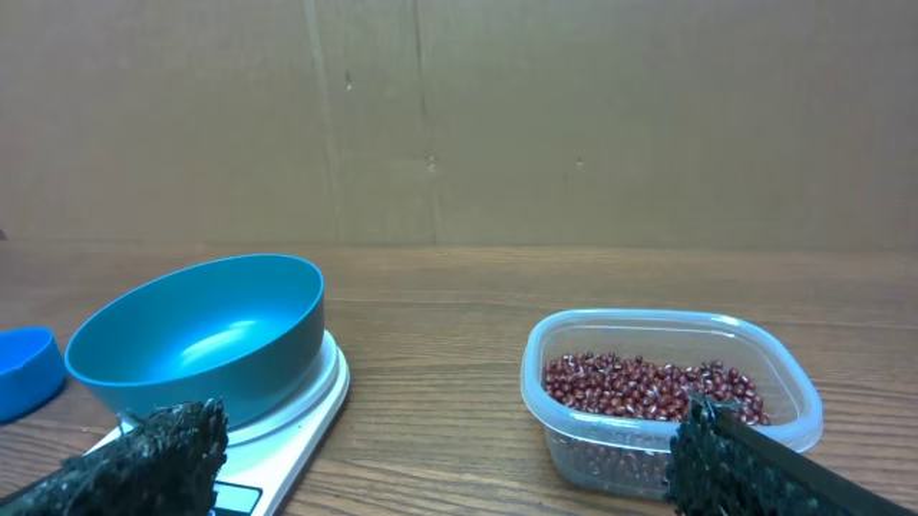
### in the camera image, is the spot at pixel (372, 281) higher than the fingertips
yes

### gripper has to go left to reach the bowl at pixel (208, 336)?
yes

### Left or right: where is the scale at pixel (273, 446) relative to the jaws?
left

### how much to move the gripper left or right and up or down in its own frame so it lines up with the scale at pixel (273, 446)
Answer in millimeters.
left by 124 millimeters and down by 177 millimeters

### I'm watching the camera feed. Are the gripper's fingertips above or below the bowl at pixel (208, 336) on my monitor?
below

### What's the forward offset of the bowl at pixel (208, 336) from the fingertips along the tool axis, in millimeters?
257 millimeters

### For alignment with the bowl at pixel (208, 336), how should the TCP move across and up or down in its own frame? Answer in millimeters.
left by 212 millimeters and down by 155 millimeters

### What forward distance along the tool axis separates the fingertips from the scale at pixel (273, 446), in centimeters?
15.9 centimeters

